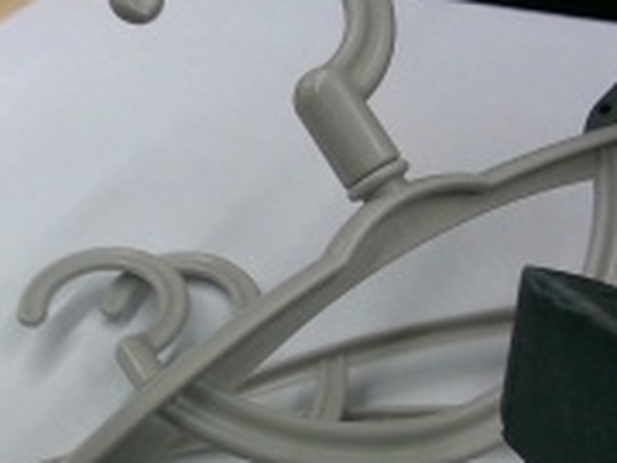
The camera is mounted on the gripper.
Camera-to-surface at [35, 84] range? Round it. Estimated at 0.43 meters.
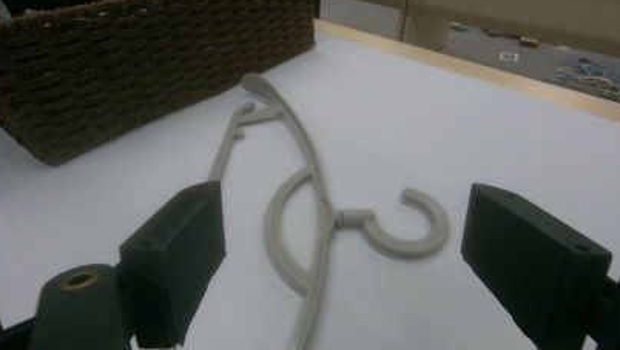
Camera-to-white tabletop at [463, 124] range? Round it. Estimated at 0.35 meters.
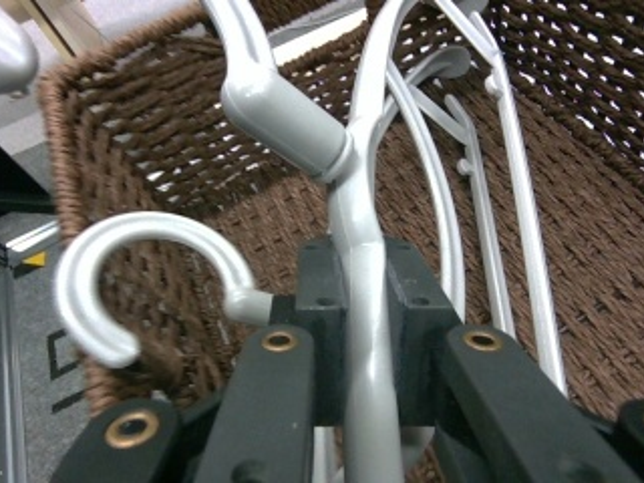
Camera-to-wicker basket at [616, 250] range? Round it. Estimated at 0.22 meters.
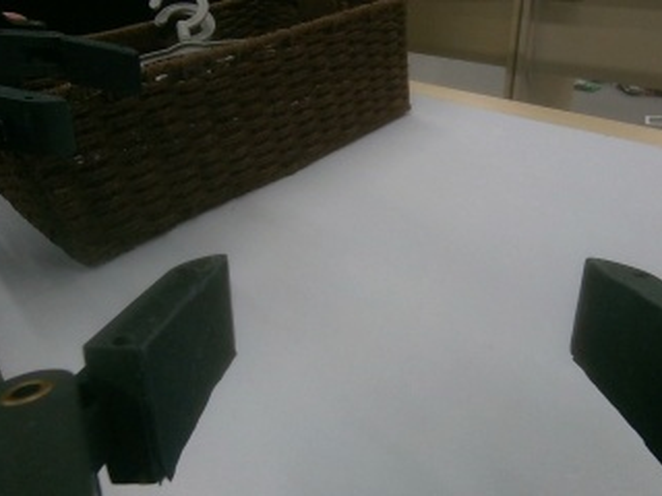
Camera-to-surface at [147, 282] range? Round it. Estimated at 0.32 meters.
